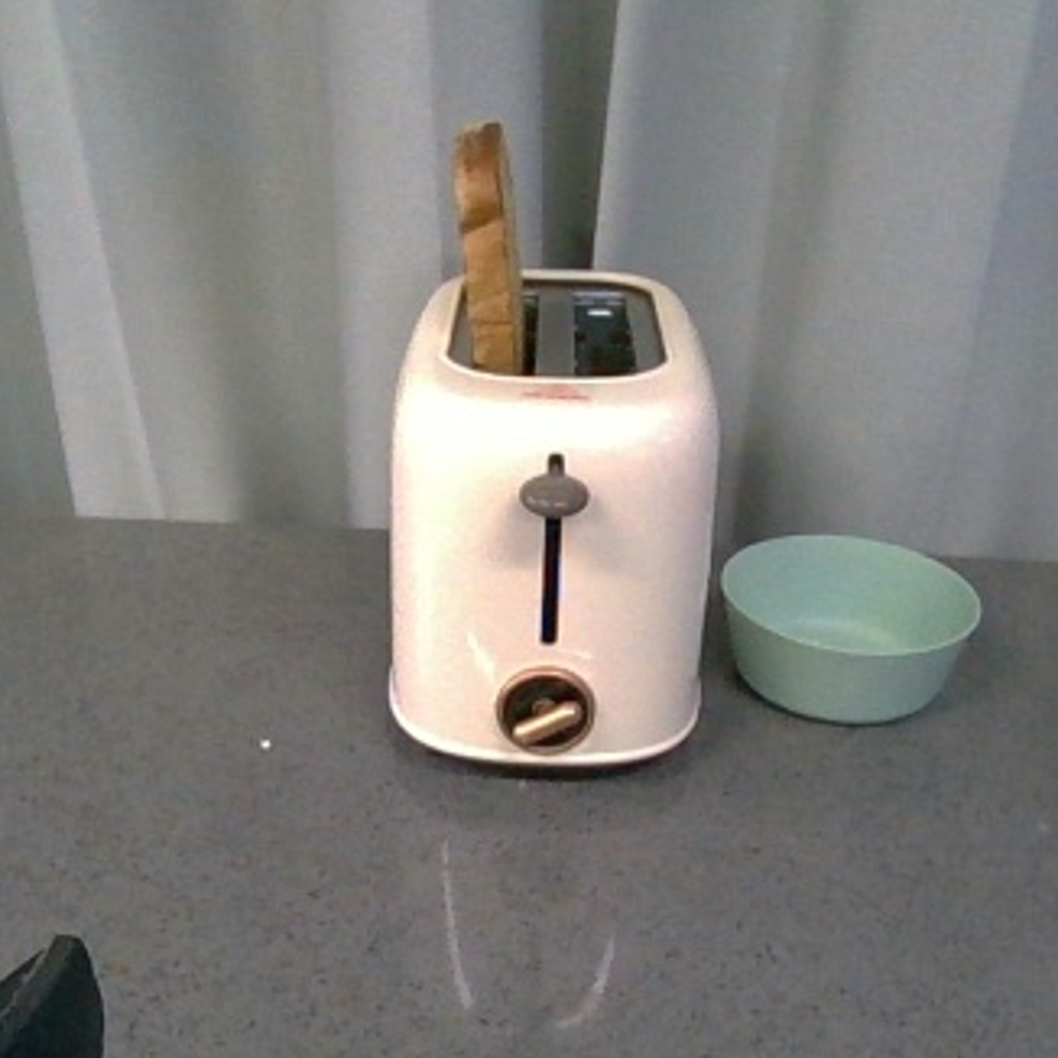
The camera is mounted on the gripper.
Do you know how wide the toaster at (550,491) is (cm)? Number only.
12.2

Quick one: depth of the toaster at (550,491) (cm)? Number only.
45.0

